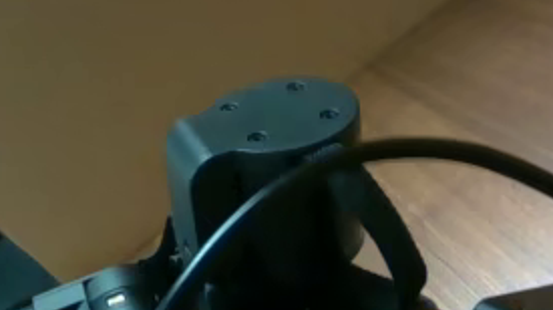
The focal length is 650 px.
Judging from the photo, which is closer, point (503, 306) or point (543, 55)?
point (503, 306)

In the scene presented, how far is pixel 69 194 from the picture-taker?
33.30 inches

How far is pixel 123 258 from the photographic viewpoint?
927 mm

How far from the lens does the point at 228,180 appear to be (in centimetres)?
23.3

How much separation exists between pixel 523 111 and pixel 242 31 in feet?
1.054

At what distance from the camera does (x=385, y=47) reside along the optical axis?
2.992 ft

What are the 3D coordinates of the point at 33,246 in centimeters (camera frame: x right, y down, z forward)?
(-33.9, 12.8, 86.7)

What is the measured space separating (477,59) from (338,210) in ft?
2.047

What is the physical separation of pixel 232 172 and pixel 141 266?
0.277ft

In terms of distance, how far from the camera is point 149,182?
34.62 inches

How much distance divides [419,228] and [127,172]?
37.7cm

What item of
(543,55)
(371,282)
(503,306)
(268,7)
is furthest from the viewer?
(268,7)

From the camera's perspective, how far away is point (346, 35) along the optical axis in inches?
34.72

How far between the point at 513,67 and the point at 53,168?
21.73 inches

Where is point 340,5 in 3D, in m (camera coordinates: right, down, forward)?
(0.074, -0.185, 0.858)

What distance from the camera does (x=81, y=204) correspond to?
33.88 inches

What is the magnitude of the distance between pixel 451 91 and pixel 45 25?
47.3cm

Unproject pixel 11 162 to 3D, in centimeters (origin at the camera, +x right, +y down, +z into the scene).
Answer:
(-34.0, 0.8, 79.5)

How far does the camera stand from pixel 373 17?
0.884 metres

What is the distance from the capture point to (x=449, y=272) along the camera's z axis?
652 mm

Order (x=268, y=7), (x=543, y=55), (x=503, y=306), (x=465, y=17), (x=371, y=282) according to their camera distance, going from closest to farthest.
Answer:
(x=503, y=306), (x=371, y=282), (x=543, y=55), (x=268, y=7), (x=465, y=17)

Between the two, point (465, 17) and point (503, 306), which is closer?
point (503, 306)

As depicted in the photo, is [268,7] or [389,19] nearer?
[268,7]
